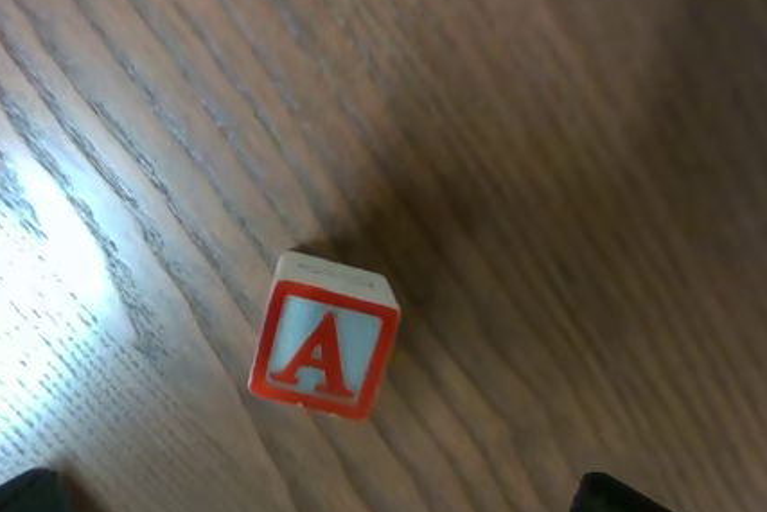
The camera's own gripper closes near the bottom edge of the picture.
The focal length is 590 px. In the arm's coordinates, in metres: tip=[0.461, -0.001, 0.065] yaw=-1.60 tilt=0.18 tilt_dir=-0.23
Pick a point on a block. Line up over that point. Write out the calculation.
Block: pixel (331, 311)
Where the gripper would land: (301, 389)
Gap right in the picture ≈ 0.006 m
Gap up in the picture ≈ 0.019 m
Picture right, in the arm's axes = (cos(yaw), sin(yaw)) = (cos(-1.60), sin(-1.60)) = (-0.029, -1.000)
Picture up, in the arm's axes = (-sin(yaw), cos(yaw)) = (1.000, -0.029)
Move = gap right × picture right + gap up × picture up = 0.006 × (-0.029, -1.000) + 0.019 × (1.000, -0.029) = (0.019, -0.007) m
Goal = tip + move = (0.461, -0.001) + (0.019, -0.007) = (0.480, -0.008) m
Distance to move = √(0.019² + (-0.007)²) = 0.02025 m
Lined up before the move (within 0.02 m)? 0.02025 ≥ 0.02, so no
